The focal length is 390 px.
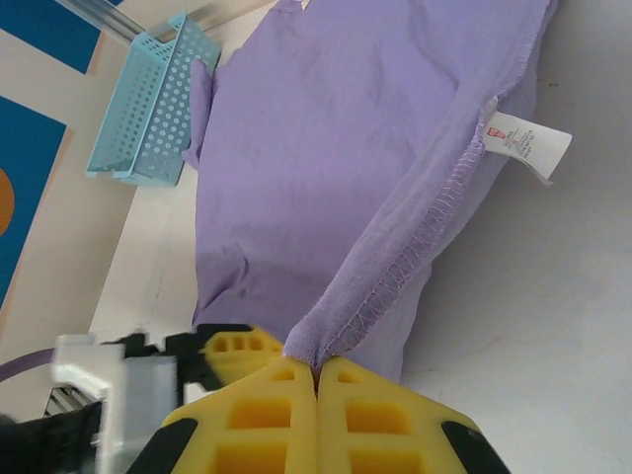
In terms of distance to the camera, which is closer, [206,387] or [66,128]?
[206,387]

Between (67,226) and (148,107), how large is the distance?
0.29 meters

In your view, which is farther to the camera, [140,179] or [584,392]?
[140,179]

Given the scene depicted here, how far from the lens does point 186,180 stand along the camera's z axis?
64.3 cm

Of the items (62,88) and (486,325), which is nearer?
(486,325)

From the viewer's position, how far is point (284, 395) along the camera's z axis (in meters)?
0.07

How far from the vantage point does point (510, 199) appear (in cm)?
31.1

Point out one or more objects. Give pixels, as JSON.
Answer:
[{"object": "white care label", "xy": [528, 143]}]

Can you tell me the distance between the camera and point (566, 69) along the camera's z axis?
311mm

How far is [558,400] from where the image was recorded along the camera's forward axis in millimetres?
256

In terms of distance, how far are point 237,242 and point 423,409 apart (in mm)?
440

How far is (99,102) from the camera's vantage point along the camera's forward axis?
0.77 meters

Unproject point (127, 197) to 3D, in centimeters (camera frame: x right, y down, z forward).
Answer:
(-39.5, -8.3, 81.9)

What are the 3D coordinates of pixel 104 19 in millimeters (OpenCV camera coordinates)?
(-413, -429, 756)

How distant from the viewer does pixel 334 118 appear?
43.9 cm

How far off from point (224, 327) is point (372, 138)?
0.24 meters

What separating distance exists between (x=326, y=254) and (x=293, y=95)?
22.5 cm

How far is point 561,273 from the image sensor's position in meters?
0.28
